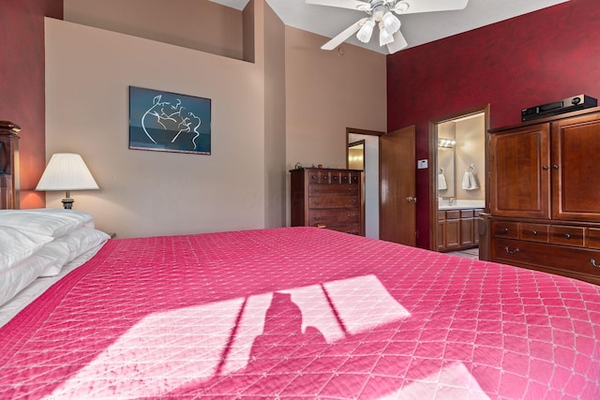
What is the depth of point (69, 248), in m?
1.20
